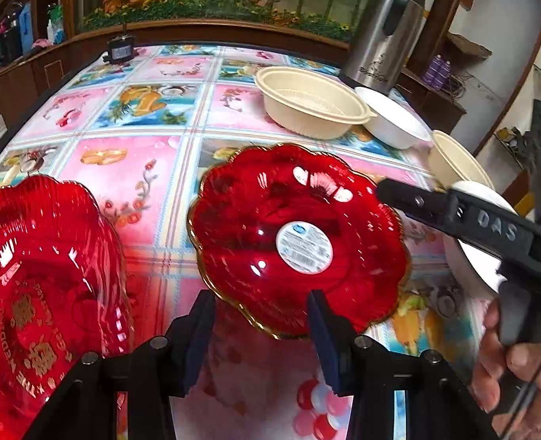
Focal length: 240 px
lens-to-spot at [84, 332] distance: 10.8 cm.
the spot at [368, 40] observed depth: 37.5 cm.
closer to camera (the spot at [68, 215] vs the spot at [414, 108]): The spot at [68, 215].
